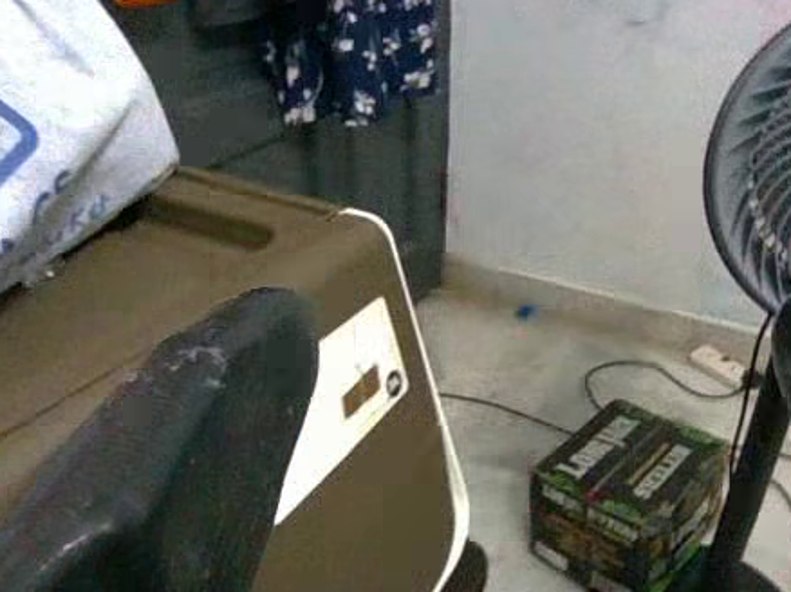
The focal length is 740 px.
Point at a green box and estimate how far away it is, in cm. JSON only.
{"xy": [629, 504], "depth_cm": 89.8}
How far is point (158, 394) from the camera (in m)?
0.065
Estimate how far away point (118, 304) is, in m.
0.291
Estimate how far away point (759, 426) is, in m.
0.748
